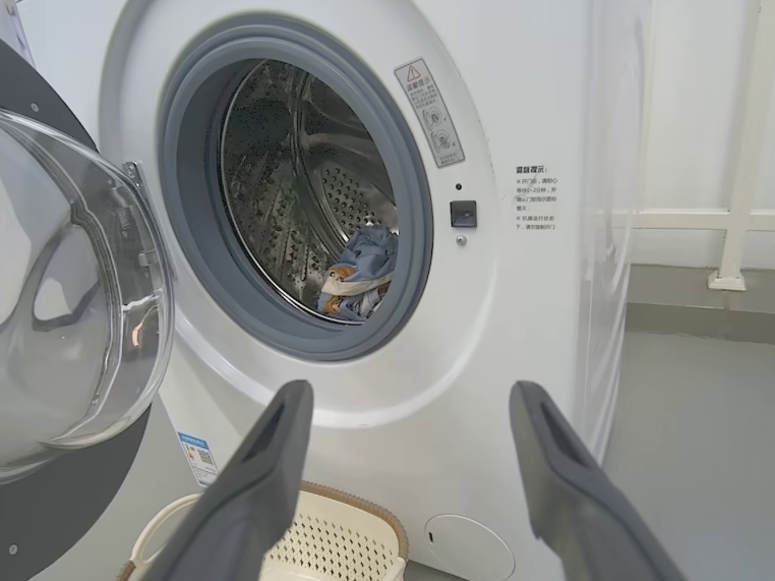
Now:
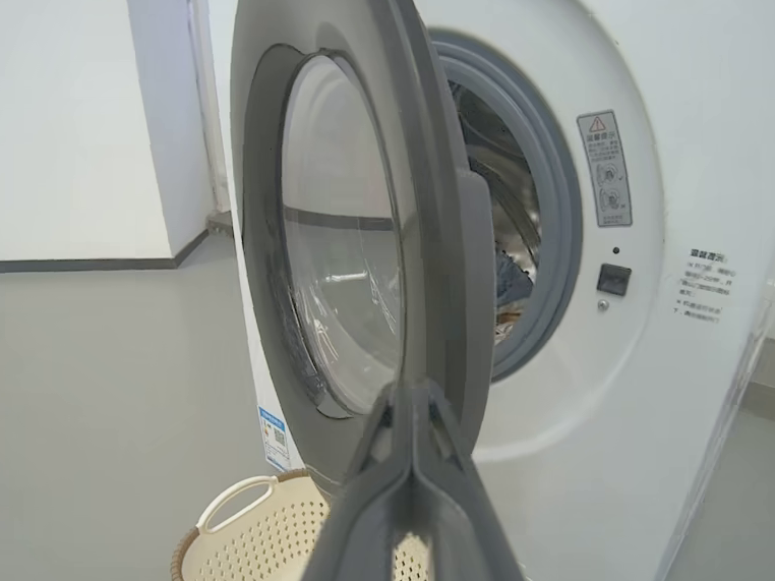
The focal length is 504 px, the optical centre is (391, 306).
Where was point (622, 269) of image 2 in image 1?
[468, 202]
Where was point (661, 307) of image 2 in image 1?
[506, 228]
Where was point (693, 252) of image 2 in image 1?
[518, 170]
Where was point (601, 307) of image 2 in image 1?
[460, 243]
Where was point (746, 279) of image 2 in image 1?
[566, 182]
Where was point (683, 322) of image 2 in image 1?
[527, 235]
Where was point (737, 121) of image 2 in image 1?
[522, 42]
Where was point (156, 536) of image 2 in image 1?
out of view
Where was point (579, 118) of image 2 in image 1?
[395, 71]
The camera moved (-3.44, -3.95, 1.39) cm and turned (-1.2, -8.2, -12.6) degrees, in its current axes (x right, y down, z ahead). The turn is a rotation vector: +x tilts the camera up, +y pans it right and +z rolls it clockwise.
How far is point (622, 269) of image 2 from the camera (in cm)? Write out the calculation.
In image 1: (468, 202)
Lens distortion: small
Corrected for the turn = (468, 202) rotated by (1.2, 8.2, 12.6) degrees = (567, 215)
Shift in x = 567 - 622 = -55 px
Pixels from centre = 567 - 391 = 176 px
Depth = (focal length * move right - pixels from centre * move ahead) / shift = (504 * (-3.44) - 176 * 1.39) / (-55) = (-1733.76 - 244.64) / (-55) = -1978.4 / (-55) = 36.0 cm
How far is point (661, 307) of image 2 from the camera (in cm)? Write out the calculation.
In image 1: (506, 228)
Lens distortion: small
Corrected for the turn = (506, 228) rotated by (1.2, 8.2, 12.6) degrees = (601, 250)
Shift in x = 601 - 661 = -60 px
Pixels from centre = 601 - 391 = 210 px
Depth = (focal length * move right - pixels from centre * move ahead) / shift = (504 * (-3.44) - 210 * 1.39) / (-60) = (-1733.76 - 291.9) / (-60) = -2025.66 / (-60) = 33.8 cm
